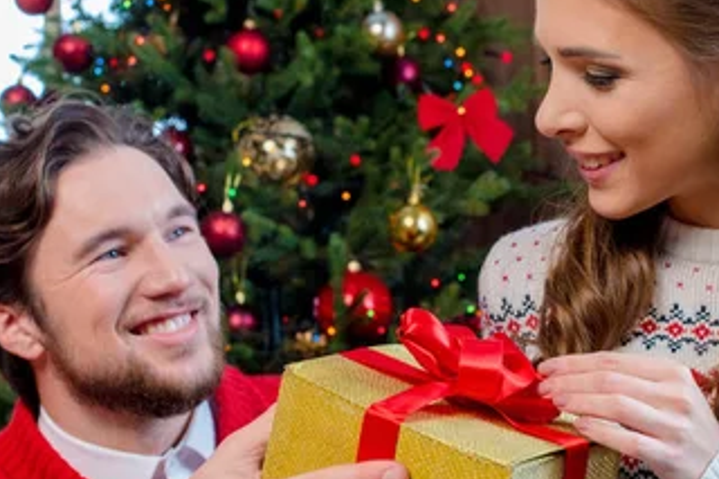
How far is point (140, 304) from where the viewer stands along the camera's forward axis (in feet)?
5.29

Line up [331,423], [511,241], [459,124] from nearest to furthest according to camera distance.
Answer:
1. [331,423]
2. [511,241]
3. [459,124]

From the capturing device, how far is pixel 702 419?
1.13 meters

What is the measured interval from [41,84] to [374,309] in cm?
81

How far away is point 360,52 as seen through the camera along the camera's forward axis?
2.54m

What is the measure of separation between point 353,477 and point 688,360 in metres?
0.44

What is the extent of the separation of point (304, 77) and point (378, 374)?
1335 mm

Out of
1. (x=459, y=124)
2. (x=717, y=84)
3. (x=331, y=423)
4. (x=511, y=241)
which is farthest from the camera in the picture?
(x=459, y=124)

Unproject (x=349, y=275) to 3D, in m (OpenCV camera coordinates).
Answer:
(-0.02, 0.06, 2.41)

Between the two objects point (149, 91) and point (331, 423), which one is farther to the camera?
point (149, 91)

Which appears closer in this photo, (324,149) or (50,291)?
(50,291)

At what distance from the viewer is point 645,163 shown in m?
1.28

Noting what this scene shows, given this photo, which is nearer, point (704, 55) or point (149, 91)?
point (704, 55)

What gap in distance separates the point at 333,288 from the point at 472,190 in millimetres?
310

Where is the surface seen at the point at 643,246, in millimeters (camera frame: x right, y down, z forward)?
(273, 6, 1424)

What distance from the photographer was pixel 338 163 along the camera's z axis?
257 centimetres

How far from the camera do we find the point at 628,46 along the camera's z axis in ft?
4.10

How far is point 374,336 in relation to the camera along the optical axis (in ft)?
8.01

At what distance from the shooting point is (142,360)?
1.60 metres

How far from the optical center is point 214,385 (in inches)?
63.9

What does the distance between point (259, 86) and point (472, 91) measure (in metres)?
0.37

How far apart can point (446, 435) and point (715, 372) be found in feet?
1.26

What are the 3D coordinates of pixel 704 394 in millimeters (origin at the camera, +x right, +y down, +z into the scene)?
(290, 130, 1247)
